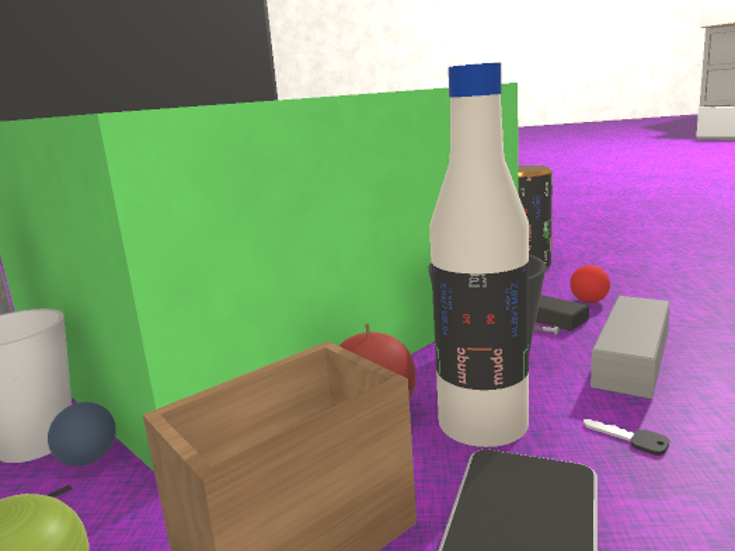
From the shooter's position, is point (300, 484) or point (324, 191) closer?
point (300, 484)

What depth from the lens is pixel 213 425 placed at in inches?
11.19

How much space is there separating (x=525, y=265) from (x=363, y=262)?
13.7 centimetres

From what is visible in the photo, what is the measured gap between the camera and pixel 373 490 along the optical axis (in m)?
0.278

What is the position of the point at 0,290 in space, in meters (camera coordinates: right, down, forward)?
(-0.277, 0.011, 0.431)

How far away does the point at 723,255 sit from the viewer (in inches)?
26.90

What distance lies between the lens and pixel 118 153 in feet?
0.958

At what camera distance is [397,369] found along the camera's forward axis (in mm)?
378

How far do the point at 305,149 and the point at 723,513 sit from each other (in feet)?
1.034

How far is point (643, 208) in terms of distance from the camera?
3.131ft

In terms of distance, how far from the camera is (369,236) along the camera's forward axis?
434 mm

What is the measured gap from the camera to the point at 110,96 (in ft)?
3.010

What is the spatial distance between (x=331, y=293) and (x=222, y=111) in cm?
15.2

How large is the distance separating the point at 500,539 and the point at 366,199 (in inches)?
9.61

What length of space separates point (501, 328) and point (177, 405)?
184 millimetres

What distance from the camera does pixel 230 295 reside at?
0.355m

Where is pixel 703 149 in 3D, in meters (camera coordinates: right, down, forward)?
(0.955, -0.359, 1.592)

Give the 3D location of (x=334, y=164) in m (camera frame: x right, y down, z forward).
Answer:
(-0.023, -0.078, 0.397)

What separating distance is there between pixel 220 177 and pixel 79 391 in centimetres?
23.1
